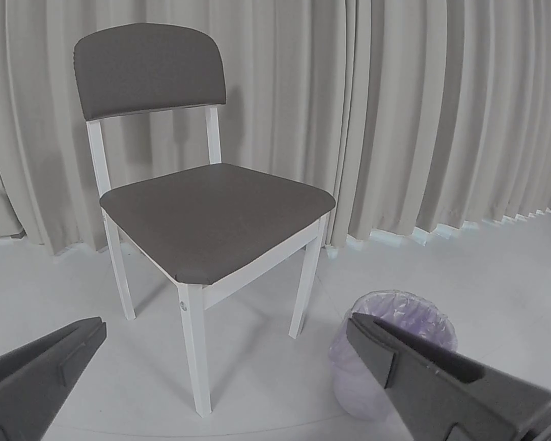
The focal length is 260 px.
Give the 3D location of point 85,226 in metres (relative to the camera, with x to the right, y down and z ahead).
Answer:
(-0.746, 0.041, 0.872)

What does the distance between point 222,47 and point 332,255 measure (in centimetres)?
92.4

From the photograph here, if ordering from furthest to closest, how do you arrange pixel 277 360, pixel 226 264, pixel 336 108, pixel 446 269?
pixel 446 269 > pixel 336 108 > pixel 277 360 > pixel 226 264

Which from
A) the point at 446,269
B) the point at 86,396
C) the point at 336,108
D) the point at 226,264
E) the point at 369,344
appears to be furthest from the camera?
the point at 446,269

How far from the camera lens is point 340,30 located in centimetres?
75.4

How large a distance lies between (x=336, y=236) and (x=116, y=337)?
900mm

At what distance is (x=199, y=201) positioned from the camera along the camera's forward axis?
1.509 feet

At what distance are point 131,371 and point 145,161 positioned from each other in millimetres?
688

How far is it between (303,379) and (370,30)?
43.72 inches

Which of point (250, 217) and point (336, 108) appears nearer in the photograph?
point (250, 217)

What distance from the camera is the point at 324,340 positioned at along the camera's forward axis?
75.0 cm

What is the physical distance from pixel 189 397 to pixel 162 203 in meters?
0.464

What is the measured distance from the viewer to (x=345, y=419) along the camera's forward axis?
53.9cm

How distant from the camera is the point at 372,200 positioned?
1132 millimetres

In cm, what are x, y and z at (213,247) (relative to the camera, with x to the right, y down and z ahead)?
(-8.0, 3.6, 33.6)

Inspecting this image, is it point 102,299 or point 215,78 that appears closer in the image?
point 215,78

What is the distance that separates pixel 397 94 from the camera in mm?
959

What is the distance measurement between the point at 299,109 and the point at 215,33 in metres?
0.398

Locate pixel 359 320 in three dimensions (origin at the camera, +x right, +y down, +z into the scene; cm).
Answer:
(2.9, 3.4, 8.8)

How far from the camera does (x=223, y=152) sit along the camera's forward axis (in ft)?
3.088

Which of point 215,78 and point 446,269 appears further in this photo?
point 446,269

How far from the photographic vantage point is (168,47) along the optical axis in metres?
0.493

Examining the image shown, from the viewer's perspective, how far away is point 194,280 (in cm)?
30.5
